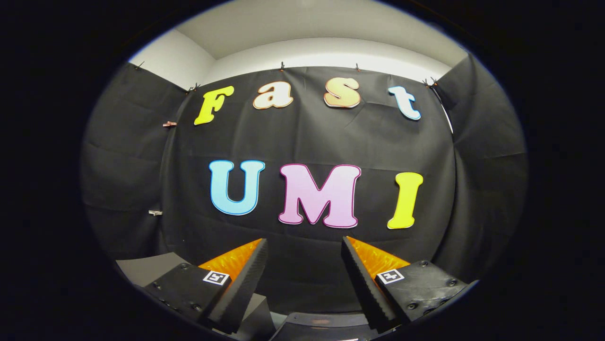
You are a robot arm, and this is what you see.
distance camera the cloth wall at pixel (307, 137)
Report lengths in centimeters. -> 69.1 cm
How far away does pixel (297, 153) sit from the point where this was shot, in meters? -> 0.694 m
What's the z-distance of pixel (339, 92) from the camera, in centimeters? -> 67.9 cm
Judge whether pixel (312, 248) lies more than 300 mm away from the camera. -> Yes
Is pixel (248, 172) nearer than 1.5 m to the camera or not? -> Yes
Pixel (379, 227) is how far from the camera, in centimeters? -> 63.1 cm
